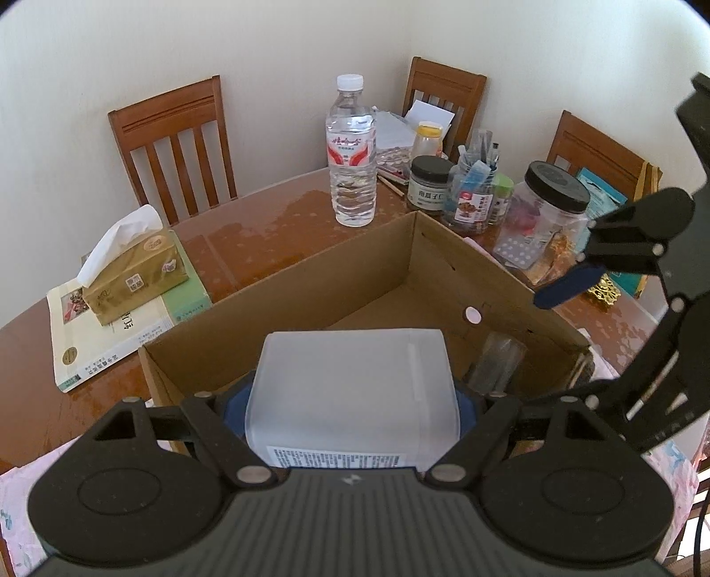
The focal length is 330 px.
<question>What distance separates the spot at pixel (189, 195) from the spot at pixel (554, 151)?
a. 1.901 meters
b. 1.262 meters</question>
<answer>b</answer>
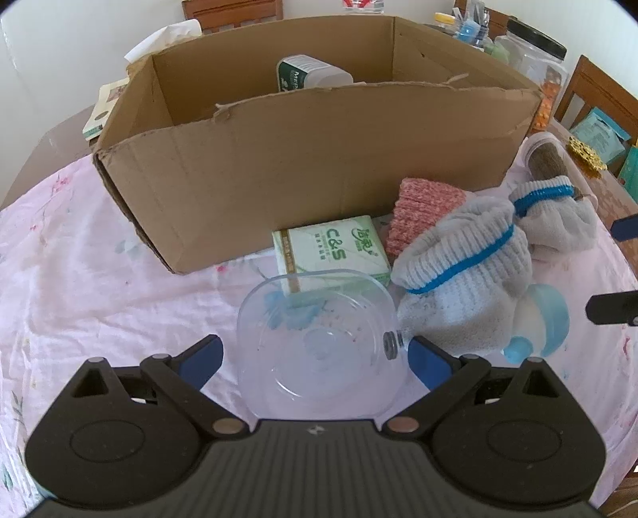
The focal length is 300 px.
<question>What distance separates the spot at pixel (399, 383) from the spot at pixel (379, 300)?
a. 0.028 meters
b. 0.016 meters
c. 0.048 meters</question>
<answer>c</answer>
